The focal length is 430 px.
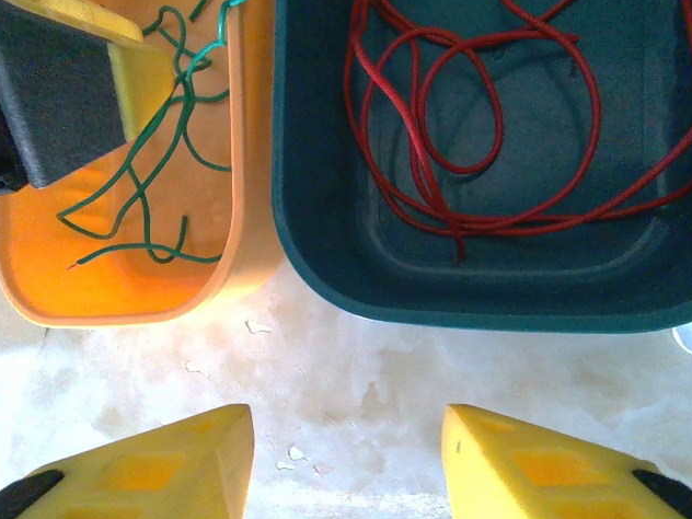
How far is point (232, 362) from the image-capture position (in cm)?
24.8

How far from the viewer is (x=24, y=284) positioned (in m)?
0.231

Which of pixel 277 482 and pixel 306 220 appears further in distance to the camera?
pixel 277 482

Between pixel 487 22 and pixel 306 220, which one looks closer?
pixel 306 220

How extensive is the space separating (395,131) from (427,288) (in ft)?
0.265

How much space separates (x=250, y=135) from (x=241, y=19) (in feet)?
0.161

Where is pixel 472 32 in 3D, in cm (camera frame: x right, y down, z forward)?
(6.1, -10.9, 20.6)

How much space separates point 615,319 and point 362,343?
0.121 meters

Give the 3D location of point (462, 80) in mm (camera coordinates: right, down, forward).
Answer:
(56, -86, 207)

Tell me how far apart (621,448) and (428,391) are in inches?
3.21

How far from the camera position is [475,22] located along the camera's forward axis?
0.676ft

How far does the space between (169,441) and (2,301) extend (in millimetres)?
271

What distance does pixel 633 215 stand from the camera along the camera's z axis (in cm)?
17.5

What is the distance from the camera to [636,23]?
179 millimetres

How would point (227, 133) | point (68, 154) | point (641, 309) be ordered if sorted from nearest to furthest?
point (641, 309) < point (68, 154) < point (227, 133)

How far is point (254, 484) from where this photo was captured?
23.8 centimetres

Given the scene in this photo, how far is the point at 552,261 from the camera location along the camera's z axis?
186mm

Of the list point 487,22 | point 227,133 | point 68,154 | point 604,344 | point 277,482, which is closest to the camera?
point 68,154

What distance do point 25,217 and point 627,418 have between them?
32.0 centimetres

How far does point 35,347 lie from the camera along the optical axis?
0.294 m

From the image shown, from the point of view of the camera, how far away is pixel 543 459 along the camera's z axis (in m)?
0.071

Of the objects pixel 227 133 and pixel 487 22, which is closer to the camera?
pixel 487 22

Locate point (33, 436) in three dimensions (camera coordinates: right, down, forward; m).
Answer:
(-0.226, 0.128, 0.306)
